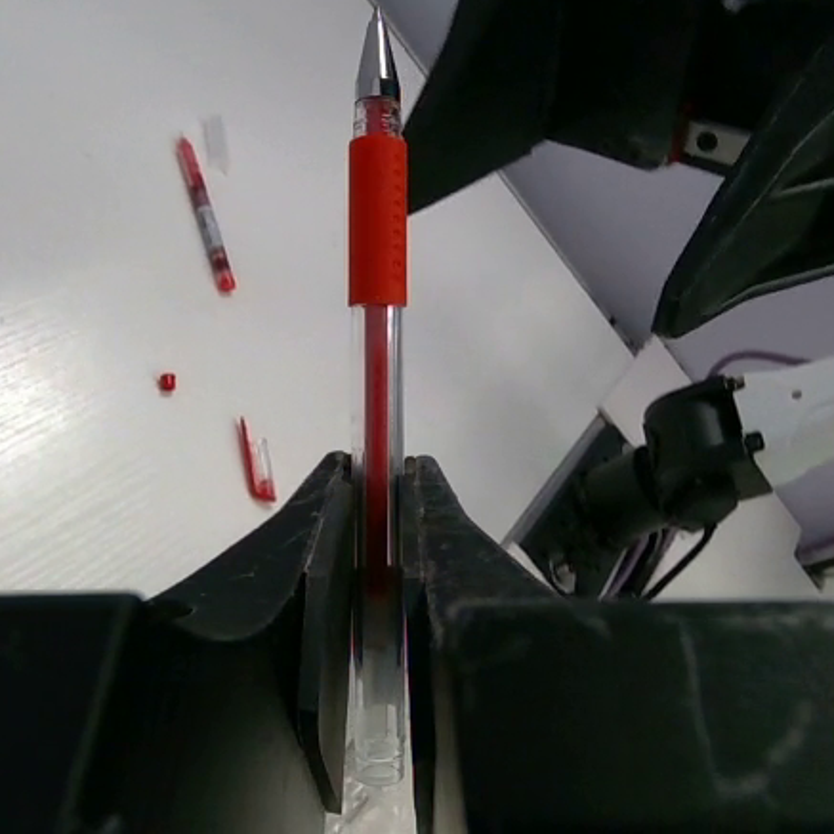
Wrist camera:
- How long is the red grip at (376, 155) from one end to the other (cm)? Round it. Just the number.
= 3
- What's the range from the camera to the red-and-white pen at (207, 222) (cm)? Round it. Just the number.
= 47
